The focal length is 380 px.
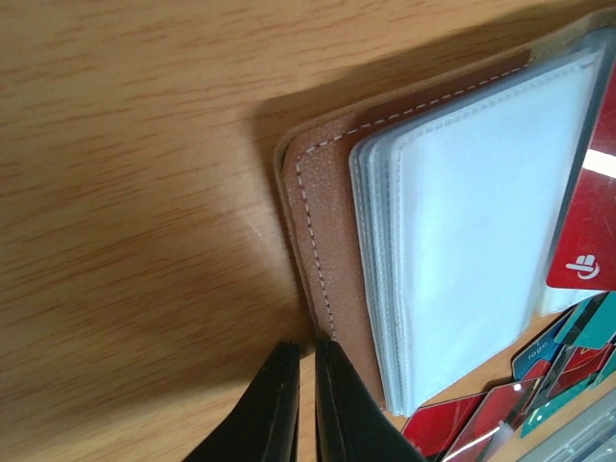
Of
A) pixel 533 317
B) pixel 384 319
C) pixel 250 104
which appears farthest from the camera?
pixel 533 317

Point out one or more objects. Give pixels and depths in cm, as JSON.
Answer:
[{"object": "red credit card", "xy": [587, 241], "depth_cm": 11.1}]

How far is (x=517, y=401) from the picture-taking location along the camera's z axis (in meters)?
0.19

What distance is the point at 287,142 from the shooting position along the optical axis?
6.5cm

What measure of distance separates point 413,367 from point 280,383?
0.05m

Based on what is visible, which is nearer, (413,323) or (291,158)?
(291,158)

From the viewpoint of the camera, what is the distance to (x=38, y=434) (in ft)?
0.24

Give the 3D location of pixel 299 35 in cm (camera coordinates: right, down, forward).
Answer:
(-0.1, -3.1, 6.1)

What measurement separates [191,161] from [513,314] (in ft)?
0.37

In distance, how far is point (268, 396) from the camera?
6.6cm

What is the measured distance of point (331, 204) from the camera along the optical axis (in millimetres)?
72

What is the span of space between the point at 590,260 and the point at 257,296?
105 millimetres

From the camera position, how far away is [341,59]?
6.6 centimetres

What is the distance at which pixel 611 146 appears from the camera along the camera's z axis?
93 mm

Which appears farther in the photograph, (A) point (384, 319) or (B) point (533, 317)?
(B) point (533, 317)

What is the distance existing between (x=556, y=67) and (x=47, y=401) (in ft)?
0.40

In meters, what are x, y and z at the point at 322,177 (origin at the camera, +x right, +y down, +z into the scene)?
(0.003, -0.009, 0.069)

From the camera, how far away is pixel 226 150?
6.4 cm
